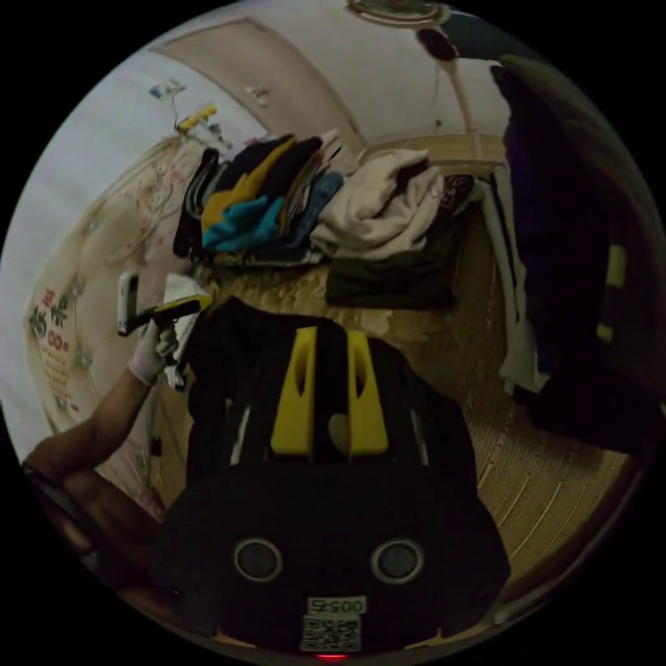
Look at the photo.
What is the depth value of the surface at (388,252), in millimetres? 337 mm
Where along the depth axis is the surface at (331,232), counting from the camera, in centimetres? 42.7 cm
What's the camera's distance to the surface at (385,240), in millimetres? 340 mm
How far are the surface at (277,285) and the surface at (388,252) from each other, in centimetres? 42.9 cm
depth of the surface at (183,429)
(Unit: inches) 29.0 in
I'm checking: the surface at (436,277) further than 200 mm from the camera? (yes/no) yes
